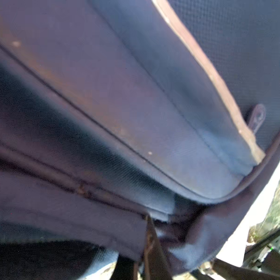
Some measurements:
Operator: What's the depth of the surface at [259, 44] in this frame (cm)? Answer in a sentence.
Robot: The surface at [259, 44] sits about 8.3 cm away.
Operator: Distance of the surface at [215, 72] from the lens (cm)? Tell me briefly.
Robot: Roughly 6.2 cm from the viewpoint.
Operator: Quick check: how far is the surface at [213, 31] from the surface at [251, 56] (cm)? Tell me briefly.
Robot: Looks like 3.3 cm.
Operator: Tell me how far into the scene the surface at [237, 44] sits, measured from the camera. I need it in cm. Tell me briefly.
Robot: 7.5 cm or so.
